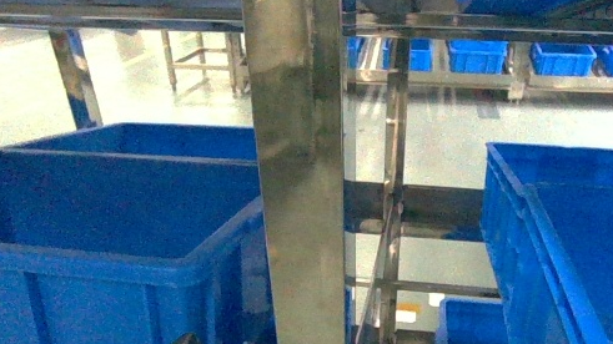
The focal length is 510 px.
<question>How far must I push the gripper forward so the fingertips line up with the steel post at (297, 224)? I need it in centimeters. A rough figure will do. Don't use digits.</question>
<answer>twelve centimetres</answer>
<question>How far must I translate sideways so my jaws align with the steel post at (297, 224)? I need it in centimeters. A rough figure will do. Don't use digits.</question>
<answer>four centimetres to the left</answer>
